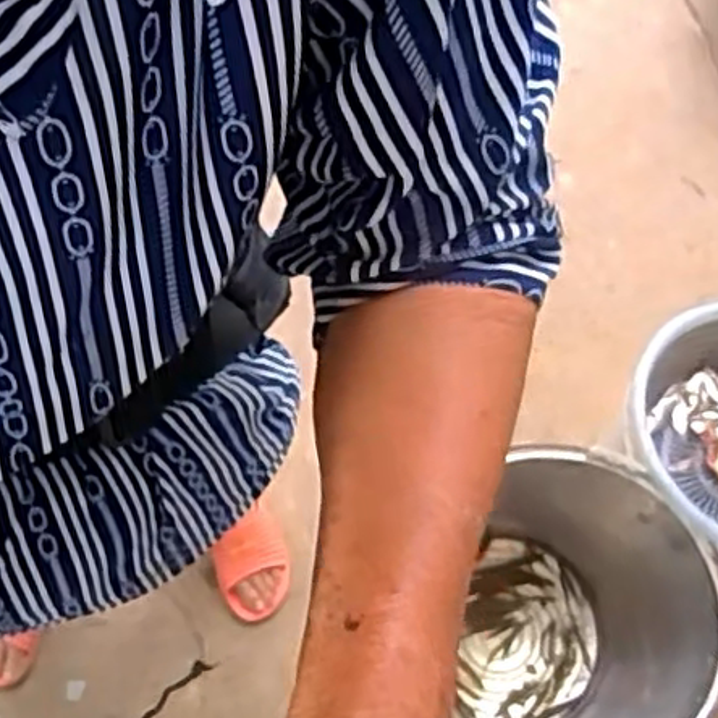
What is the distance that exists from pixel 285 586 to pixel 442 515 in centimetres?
93.3

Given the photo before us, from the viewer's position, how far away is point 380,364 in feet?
0.95

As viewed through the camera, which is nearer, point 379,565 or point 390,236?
point 379,565

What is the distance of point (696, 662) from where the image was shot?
3.079 feet

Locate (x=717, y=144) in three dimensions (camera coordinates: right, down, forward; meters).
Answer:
(0.512, -0.305, 1.454)

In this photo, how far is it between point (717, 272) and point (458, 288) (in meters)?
1.16

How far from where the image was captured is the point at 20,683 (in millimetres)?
1102

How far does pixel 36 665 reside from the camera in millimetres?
1110

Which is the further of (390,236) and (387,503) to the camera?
(390,236)

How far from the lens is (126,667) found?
43.98 inches

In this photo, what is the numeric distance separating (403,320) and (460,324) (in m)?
0.02

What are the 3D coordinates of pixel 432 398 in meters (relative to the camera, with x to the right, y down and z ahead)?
(0.021, 0.012, 0.281)

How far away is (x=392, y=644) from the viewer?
0.22 meters

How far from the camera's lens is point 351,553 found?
24.9 centimetres

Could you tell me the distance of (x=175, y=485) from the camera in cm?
40.7

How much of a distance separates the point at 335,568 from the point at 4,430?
0.396 feet

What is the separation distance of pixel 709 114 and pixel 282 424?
1202 millimetres

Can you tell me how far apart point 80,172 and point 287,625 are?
38.99 inches

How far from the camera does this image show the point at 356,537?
9.91 inches

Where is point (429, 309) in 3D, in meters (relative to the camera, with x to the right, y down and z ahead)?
(0.021, -0.014, 0.296)
